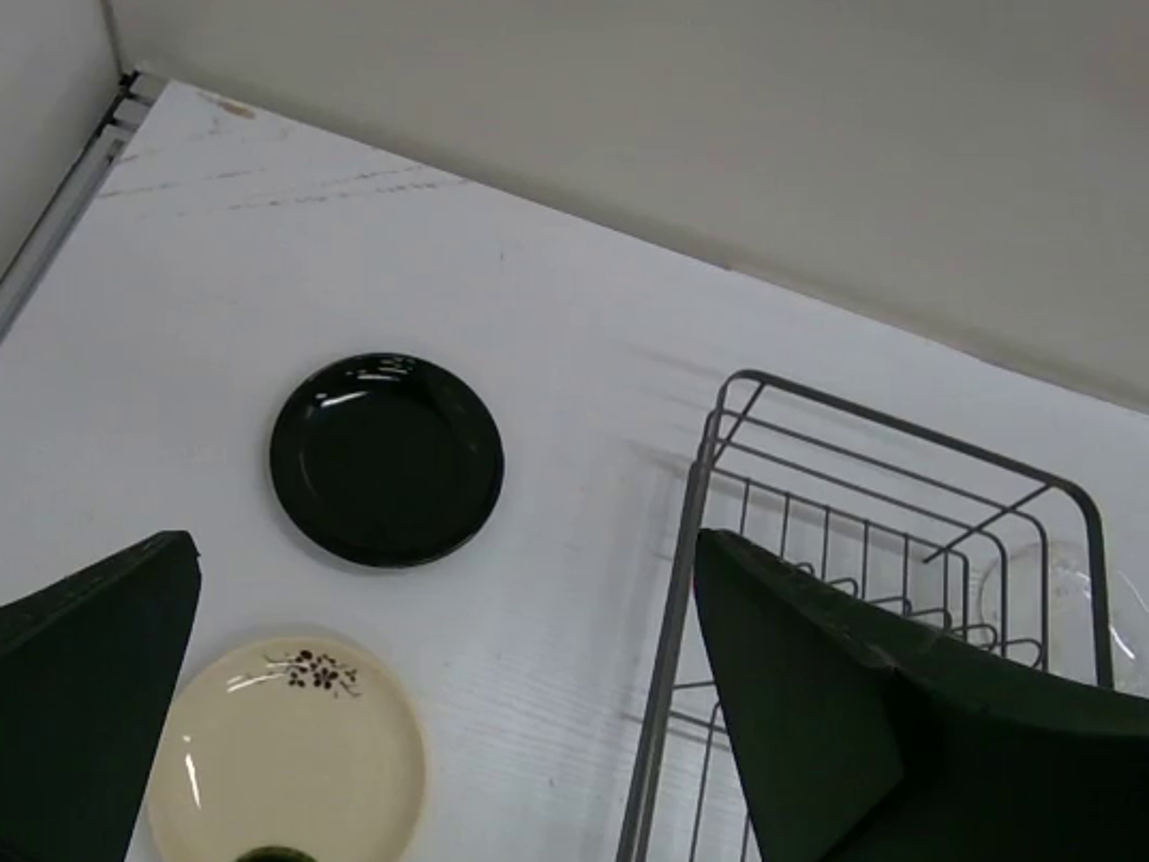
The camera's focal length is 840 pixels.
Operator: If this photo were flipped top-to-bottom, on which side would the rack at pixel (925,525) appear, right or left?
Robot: right
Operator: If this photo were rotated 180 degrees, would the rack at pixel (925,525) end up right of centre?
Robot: no
